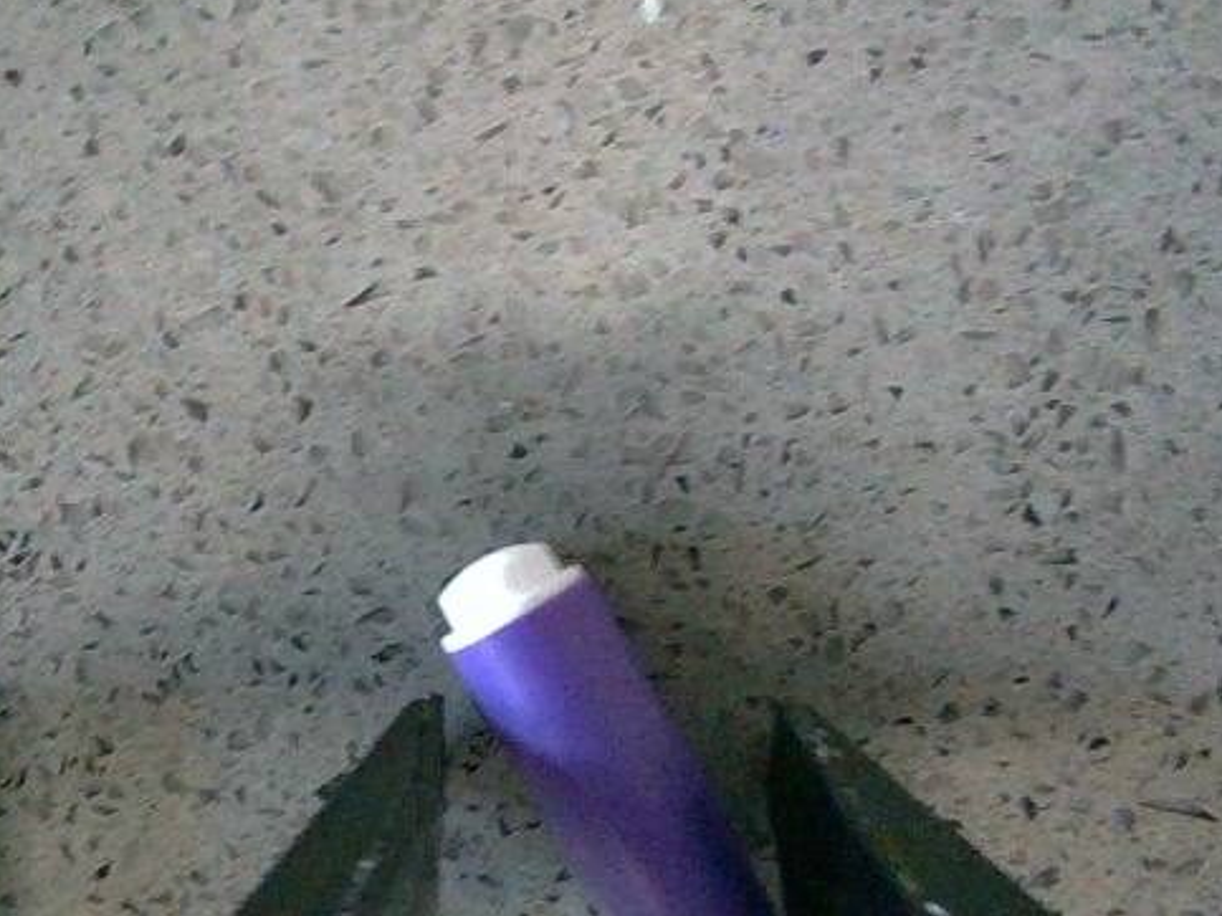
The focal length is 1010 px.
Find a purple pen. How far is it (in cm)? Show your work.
Position in the image: (540, 651)
Edge pixels: (584, 881), (718, 805)
Apparent span = √((718 − 584)² + (881 − 805)²) = 154 px
Actual span ≈ 1.5 cm
Distance = focal length × actual span ÷ apparent span = 1010 × 1.5 ÷ 154 = 9.8 cm
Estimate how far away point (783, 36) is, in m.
0.107
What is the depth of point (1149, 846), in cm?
10.1
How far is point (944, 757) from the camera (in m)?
0.101
